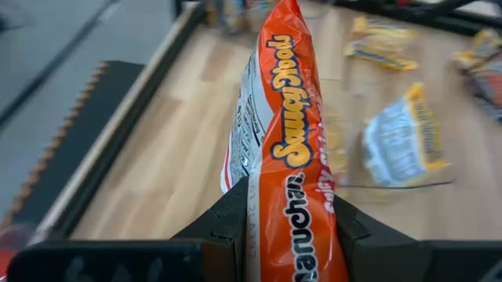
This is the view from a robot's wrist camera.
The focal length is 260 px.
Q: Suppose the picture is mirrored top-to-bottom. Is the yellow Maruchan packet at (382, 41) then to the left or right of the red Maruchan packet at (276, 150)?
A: Right
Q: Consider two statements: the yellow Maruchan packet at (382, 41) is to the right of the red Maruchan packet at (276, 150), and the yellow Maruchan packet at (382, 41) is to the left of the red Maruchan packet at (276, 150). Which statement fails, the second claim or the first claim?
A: The second claim
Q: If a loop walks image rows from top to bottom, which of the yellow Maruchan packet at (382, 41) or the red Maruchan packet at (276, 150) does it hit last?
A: The red Maruchan packet
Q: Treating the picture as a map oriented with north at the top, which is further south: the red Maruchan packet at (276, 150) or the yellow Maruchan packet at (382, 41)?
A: The red Maruchan packet
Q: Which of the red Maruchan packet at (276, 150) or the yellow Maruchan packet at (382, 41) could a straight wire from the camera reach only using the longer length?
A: The yellow Maruchan packet
